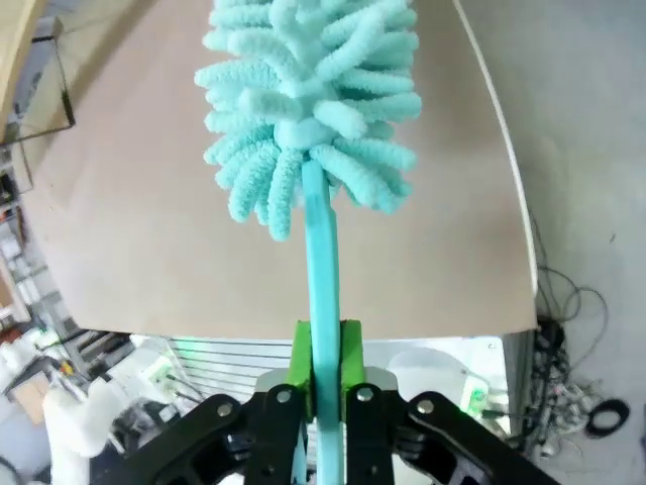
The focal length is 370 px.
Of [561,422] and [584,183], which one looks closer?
[584,183]

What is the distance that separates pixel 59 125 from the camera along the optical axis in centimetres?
55.1

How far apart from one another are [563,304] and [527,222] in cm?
106.1

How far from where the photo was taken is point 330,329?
4.47 inches

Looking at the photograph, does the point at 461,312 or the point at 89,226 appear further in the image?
the point at 89,226

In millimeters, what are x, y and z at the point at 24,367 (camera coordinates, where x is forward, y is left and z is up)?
(1647, 1861, -732)

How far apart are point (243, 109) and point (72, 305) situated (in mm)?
1098

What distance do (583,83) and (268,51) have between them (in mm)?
1095

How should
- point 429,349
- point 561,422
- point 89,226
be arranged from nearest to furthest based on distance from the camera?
point 429,349, point 89,226, point 561,422

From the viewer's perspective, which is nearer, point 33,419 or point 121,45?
point 121,45

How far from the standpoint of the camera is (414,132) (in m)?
0.264

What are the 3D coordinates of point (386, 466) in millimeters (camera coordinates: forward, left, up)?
(75, -15, -51)

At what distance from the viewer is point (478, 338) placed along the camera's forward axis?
1.441ft

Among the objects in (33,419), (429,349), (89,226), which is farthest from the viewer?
(33,419)

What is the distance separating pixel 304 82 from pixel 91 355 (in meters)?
2.611

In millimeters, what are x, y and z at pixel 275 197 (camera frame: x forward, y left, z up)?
(117, 15, 17)

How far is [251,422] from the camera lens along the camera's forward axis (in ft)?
0.306

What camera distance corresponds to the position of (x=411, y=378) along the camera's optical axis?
0.475m

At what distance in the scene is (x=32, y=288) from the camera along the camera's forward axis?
2.124 meters

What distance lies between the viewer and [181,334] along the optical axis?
569 mm

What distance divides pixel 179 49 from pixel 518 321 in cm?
43.5

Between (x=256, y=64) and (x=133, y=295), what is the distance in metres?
0.623

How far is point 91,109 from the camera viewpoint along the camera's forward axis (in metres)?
0.469
